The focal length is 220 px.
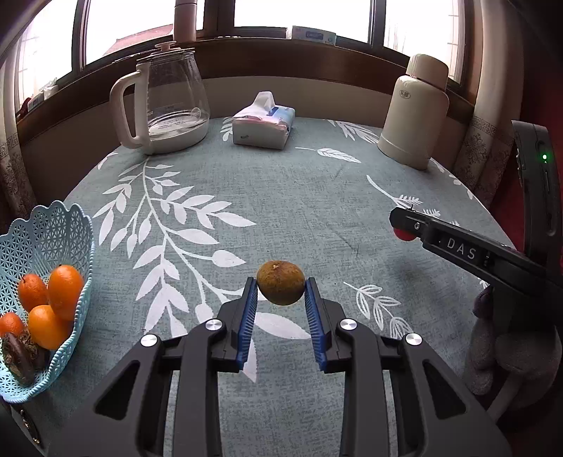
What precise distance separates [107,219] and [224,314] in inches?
8.77

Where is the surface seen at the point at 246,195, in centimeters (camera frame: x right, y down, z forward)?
(-3.9, -4.2, 25.0)

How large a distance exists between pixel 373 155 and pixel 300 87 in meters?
0.308

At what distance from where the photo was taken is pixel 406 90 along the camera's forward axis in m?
0.294

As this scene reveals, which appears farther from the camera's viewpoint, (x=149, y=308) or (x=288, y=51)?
(x=288, y=51)

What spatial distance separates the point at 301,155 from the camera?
332mm

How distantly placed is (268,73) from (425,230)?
21.86 inches

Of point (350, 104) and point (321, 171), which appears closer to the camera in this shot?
point (321, 171)

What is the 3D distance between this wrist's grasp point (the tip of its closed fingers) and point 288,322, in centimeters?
4.0

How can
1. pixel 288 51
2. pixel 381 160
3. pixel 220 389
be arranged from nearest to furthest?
pixel 220 389
pixel 381 160
pixel 288 51

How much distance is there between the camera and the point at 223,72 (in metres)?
0.443

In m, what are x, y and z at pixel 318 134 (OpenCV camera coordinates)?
(0.082, -0.202, 0.421)

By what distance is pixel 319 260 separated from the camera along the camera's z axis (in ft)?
0.639

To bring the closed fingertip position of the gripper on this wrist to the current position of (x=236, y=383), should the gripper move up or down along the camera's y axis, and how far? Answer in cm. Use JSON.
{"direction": "down", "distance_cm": 6.5}

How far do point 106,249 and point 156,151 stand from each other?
0.737 ft

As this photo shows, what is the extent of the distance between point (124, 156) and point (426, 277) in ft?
1.647

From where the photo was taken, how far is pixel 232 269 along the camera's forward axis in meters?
0.180

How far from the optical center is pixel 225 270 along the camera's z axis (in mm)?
178

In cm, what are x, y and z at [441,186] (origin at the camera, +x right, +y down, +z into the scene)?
(31.5, -8.6, 32.8)

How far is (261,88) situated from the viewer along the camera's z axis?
0.489 meters

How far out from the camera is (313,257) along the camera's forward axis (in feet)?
0.644

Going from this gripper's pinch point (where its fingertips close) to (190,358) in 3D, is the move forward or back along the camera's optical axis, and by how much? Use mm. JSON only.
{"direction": "back", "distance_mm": 74}

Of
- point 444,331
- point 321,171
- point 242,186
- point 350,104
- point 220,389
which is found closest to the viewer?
point 220,389

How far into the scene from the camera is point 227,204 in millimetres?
237

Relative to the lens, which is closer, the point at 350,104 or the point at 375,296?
the point at 375,296

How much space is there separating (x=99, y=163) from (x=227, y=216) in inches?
12.70

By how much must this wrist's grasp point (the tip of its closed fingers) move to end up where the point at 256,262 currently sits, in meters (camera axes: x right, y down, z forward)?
(-0.020, -0.007, 0.057)
